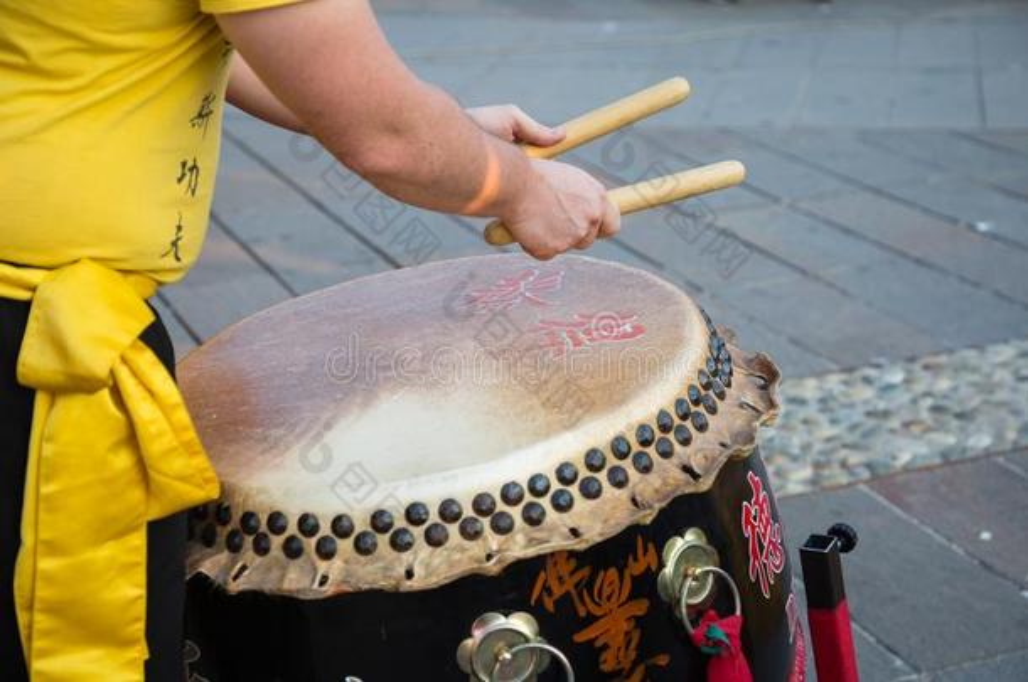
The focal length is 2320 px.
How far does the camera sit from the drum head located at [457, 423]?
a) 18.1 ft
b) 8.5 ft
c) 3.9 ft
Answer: b
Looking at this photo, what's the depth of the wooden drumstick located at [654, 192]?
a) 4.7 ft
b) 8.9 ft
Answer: b
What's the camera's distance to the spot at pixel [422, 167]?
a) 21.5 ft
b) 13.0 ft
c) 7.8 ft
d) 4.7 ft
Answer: c
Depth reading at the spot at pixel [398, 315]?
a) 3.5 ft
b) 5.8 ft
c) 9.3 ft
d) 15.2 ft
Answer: c
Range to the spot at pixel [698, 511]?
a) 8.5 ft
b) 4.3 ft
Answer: a
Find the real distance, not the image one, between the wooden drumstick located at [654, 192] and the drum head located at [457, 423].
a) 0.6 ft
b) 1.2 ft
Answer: b
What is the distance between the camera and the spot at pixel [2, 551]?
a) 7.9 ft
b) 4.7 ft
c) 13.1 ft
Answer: a
